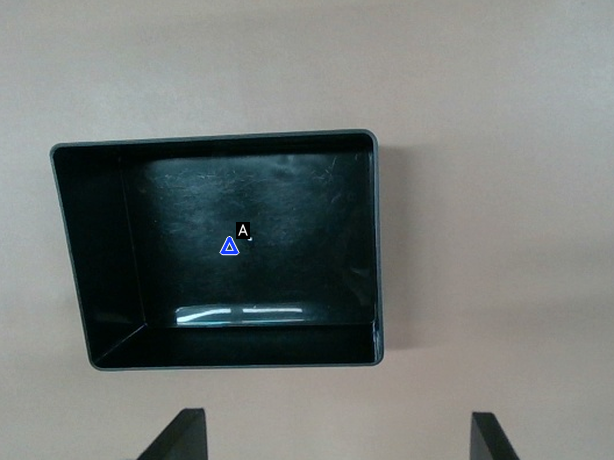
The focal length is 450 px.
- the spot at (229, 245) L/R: Left.
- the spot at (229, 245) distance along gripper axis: 0.366 m.
